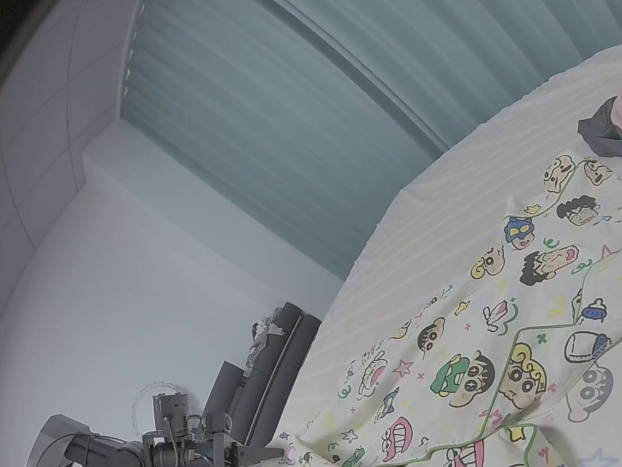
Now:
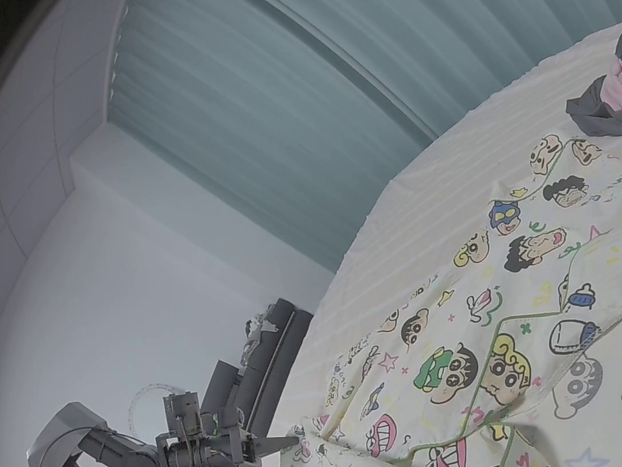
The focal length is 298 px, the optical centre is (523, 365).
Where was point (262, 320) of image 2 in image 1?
[269, 323]
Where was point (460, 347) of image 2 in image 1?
[478, 354]
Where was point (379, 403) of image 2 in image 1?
[395, 406]
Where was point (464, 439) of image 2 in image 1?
[482, 440]
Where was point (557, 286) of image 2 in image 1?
[571, 299]
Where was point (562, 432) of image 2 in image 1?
[575, 433]
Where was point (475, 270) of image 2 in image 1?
[491, 282]
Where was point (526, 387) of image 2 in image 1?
[541, 392]
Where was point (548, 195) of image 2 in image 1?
[561, 213]
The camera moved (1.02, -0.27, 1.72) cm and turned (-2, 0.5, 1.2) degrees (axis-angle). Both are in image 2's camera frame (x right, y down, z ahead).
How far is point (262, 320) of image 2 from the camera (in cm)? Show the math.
Same point in image 1: (269, 323)
Lens distortion: too large to triangulate
Estimated depth: about 184.7 cm
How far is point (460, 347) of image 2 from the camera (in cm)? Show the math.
Same point in image 1: (478, 354)
Lens distortion: small
With the camera's turn undone = (478, 354) rotated by (2, -0.5, -1.2) degrees = (475, 345)
Parallax in x = 475 - 460 = 15 px
Pixels from centre = 475 - 523 = -48 px
Depth = (focal length * move right - pixels from centre * move ahead) / parallax = (298 * 1.02 - (-48) * 1.72) / 15 = (303.96 - (-82.56)) / 15 = 386.52 / 15 = 25.8 cm
